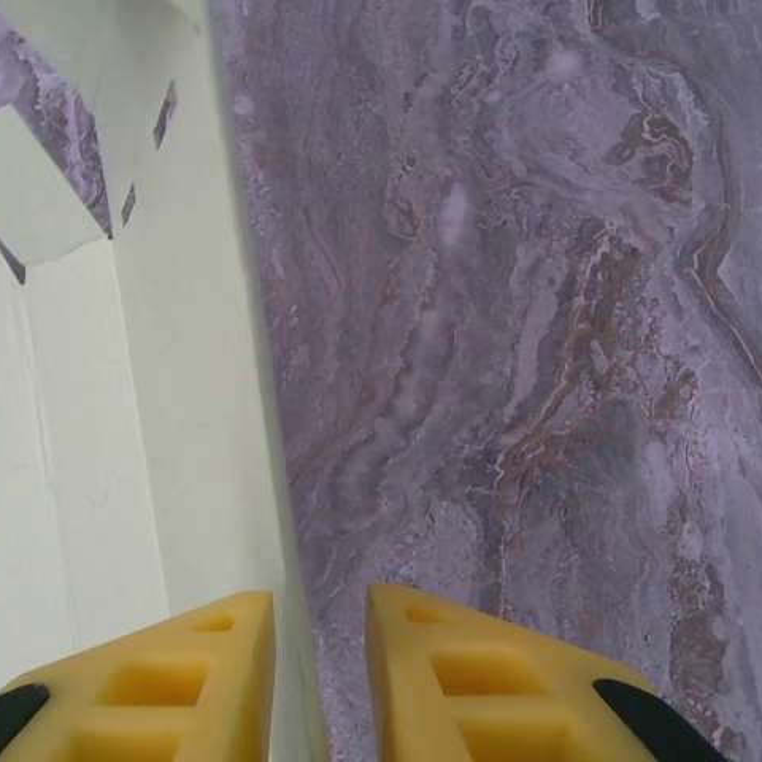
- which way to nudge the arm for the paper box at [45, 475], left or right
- left
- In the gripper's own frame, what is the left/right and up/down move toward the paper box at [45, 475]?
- left 10.1 cm and down 5.9 cm
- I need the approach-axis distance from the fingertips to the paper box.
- around 12.6 cm
